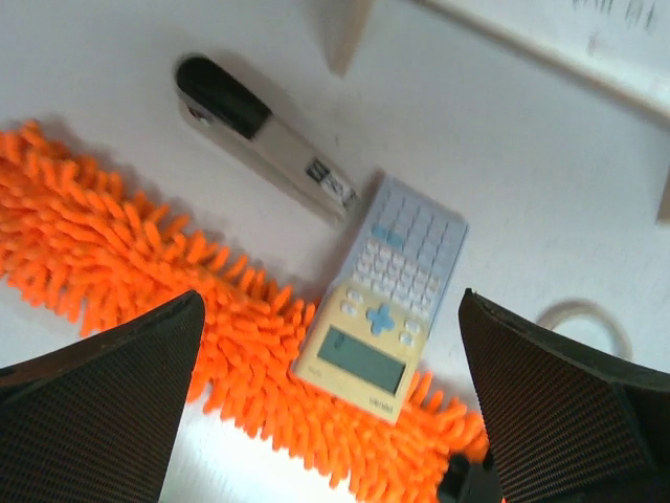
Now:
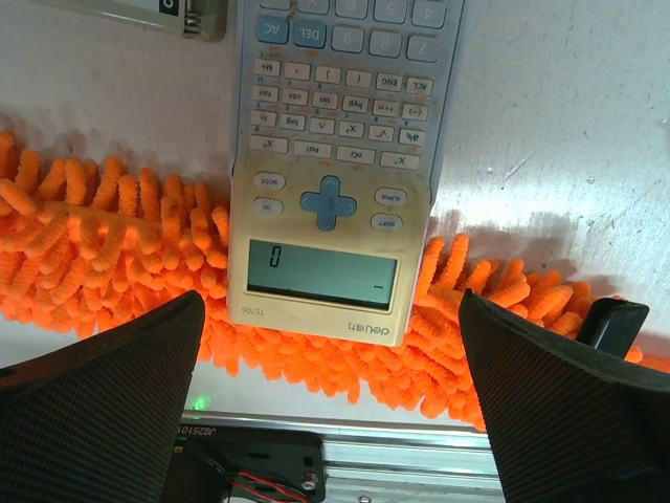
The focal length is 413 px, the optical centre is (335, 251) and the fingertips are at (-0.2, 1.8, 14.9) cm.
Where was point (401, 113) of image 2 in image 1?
[425, 289]
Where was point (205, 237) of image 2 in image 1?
[299, 315]
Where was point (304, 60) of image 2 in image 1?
[389, 249]
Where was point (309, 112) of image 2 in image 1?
[385, 272]
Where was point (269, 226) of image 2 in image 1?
[344, 321]
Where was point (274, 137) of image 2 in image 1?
[365, 276]
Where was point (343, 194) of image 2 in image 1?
[389, 317]
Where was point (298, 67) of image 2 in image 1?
[386, 251]
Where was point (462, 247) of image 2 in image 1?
[429, 378]
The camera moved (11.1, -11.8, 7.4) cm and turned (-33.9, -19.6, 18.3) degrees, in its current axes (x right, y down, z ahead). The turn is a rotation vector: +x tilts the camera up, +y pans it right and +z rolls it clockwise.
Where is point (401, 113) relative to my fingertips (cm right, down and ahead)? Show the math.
Same point in image 1: (425, 289)
Lens distortion: small
Corrected for the turn = (425, 289) rotated by (33.9, 19.6, -18.3) degrees = (589, -63)
Parallax in x = 589 − 401 = 188 px
Pixels from centre = 589 − 335 = 254 px
Depth = (focal length × move right − pixels from centre × move ahead) ÷ parallax = (413 × 11.1 − 254 × 7.4) ÷ 188 = (4584.3 − 1879.6) ÷ 188 = 2704.7 ÷ 188 = 14.4 cm
Right of the camera = (x − centre x) × depth ÷ focal length = (401 − 335) × 14.4 ÷ 413 = 2.3 cm
Down from the camera = (y − centre y) × depth ÷ focal length = (113 − 251) × 14.4 ÷ 413 = -4.8 cm
From the fingertips = (right, down, depth) − fingertips = (2.3, -4.8, 14.4) − (-0.2, 1.8, 14.9) = (2.5, -6.6, -0.5) cm
Between the fingers? no
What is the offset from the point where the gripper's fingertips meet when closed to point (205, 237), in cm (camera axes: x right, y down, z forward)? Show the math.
Same point in image 1: (299, 315)
Lens distortion: small
Corrected for the turn = (299, 315) rotated by (33.9, 19.6, -18.3) degrees = (429, 41)
Parallax in x = 429 − 205 = 224 px
Pixels from centre = 429 − 335 = 94 px
Depth = (focal length × move right − pixels from centre × move ahead) ÷ parallax = (413 × 11.1 − 94 × 7.4) ÷ 224 = (4584.3 − 695.6) ÷ 224 = 3888.7 ÷ 224 = 17.4 cm
Right of the camera = (x − centre x) × depth ÷ focal length = (205 − 335) × 17.4 ÷ 413 = -5.5 cm
Down from the camera = (y − centre y) × depth ÷ focal length = (237 − 251) × 17.4 ÷ 413 = -0.6 cm
From the fingertips = (right, down, depth) − fingertips = (-5.5, -0.6, 17.4) − (-0.2, 1.8, 14.9) = (-5.3, -2.4, 2.5) cm
Between the fingers? no
